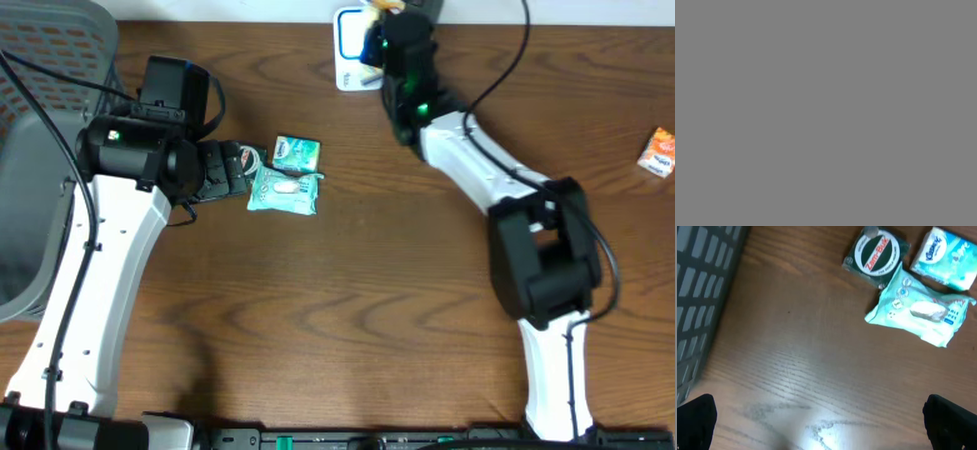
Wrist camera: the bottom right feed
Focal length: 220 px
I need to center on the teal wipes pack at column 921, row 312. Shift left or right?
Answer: Right.
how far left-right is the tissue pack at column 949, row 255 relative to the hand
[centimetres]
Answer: 16.0 cm to the right.
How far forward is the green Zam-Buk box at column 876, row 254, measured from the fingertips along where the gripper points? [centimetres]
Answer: 21.2 cm.
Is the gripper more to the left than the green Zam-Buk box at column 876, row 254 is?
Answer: Yes.
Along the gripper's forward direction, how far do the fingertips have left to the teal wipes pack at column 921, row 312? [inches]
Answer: 7.3 in.
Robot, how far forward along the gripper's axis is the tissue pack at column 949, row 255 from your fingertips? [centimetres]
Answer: 20.2 cm.
